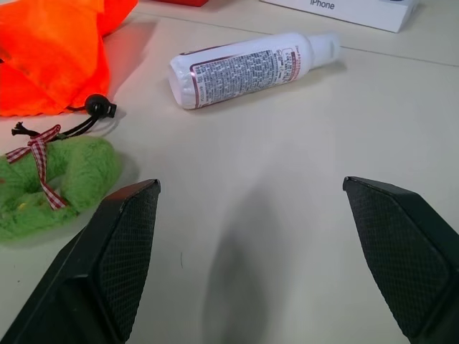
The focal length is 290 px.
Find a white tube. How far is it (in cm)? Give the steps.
Position in the image: (211, 75)
Edges: (249, 40), (260, 90)
Span in the image = √((260 − 249)² + (90 − 40)²) = 51 px
Real span ≈ 3.6 cm
Distance = focal length × real span ÷ span in the image = 290 × 3.6 ÷ 51 = 20.5 cm
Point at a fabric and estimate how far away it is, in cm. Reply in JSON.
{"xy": [54, 66], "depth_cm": 20.8}
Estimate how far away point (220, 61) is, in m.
0.200
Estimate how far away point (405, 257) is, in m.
0.068
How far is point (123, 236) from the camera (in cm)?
6.9
